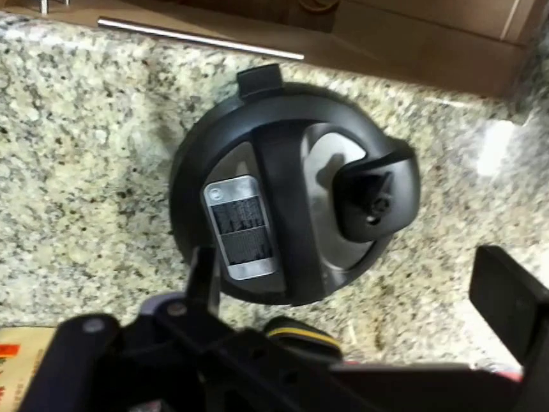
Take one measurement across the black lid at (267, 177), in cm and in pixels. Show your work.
True span: about 21.6 cm
Opposite edges: (199, 120), (371, 265)
Span in the image = sqrt((371 - 199)^2 + (265 - 120)^2) = 225 px
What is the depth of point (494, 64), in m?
0.540
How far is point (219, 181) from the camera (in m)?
0.397
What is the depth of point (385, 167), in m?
0.400
